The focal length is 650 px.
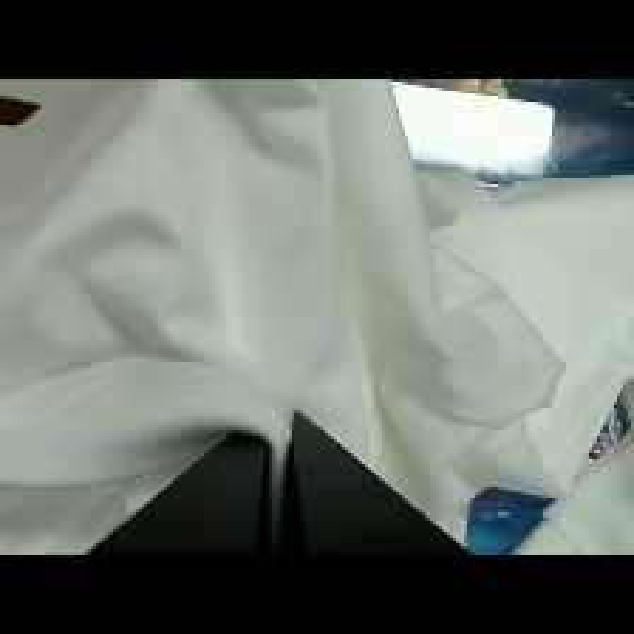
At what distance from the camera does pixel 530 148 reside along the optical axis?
0.946 ft

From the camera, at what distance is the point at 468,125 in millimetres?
289

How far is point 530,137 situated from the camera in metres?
0.288
